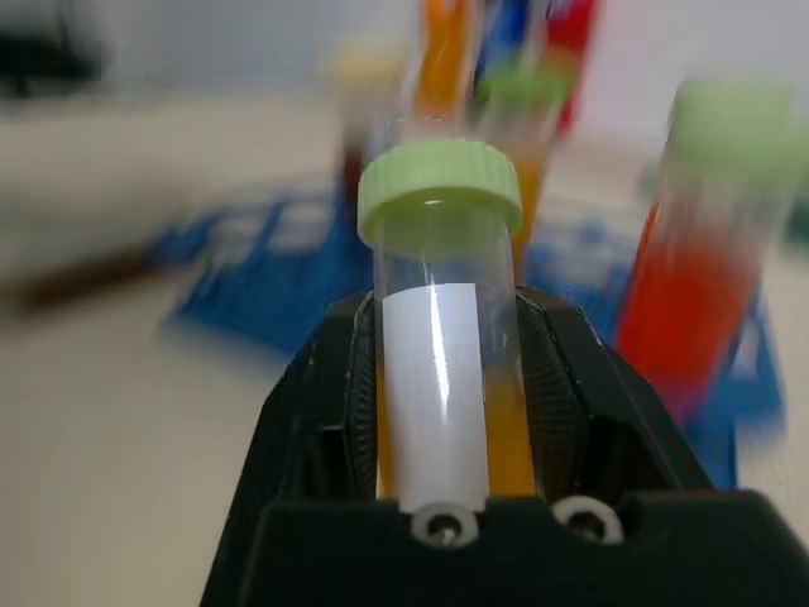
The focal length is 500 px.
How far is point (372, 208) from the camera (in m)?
0.091
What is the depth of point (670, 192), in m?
0.162
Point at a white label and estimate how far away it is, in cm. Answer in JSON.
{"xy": [434, 372], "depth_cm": 8.4}
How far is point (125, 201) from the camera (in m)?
0.376
